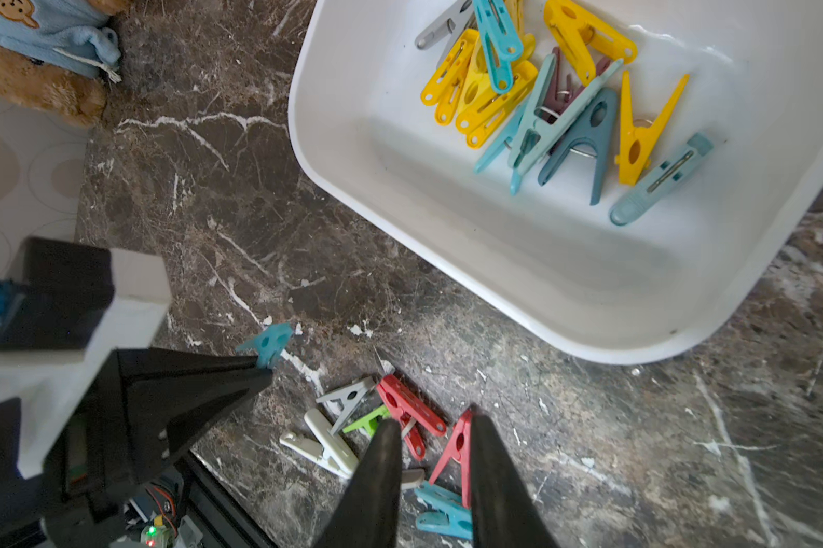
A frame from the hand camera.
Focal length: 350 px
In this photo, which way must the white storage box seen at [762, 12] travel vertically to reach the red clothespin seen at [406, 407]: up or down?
Down.
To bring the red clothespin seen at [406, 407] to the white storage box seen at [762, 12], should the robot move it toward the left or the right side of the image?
Right.
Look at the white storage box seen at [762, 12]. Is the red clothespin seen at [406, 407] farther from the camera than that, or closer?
Farther.
